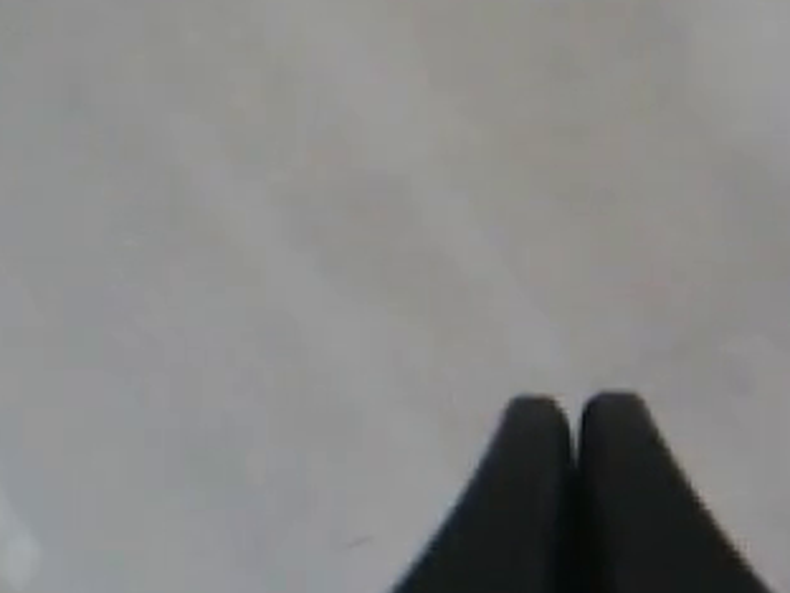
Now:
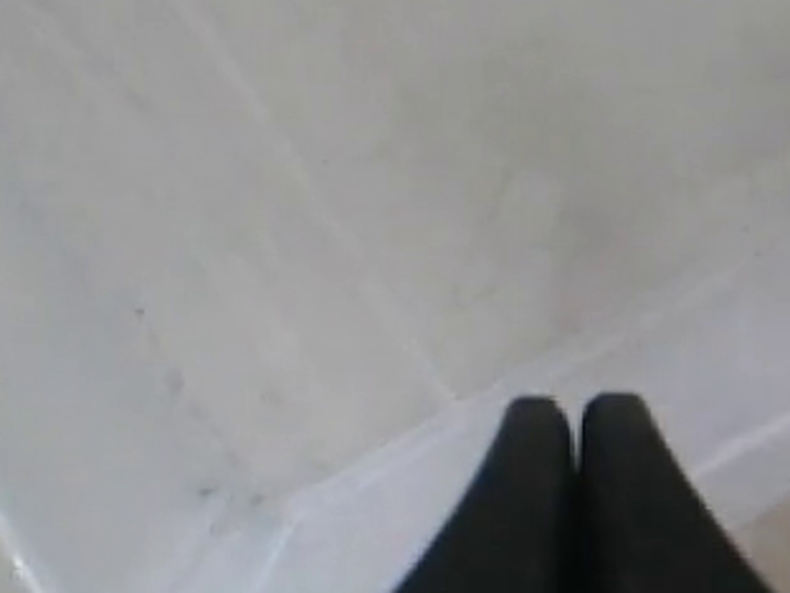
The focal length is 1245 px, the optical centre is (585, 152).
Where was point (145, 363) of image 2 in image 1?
out of view
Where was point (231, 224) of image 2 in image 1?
out of view
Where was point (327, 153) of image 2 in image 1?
hidden
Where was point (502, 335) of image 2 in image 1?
out of view
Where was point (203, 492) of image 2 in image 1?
out of view
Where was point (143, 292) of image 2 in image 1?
out of view
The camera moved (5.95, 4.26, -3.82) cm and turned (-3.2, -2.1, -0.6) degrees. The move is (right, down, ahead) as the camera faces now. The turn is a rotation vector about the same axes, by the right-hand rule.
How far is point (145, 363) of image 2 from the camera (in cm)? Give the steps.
Match in image 1: out of view, so can't triangulate
Depth ≈ 23.2 cm
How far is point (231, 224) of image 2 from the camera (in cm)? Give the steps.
Match in image 1: out of view, so can't triangulate
Depth ≈ 22.5 cm
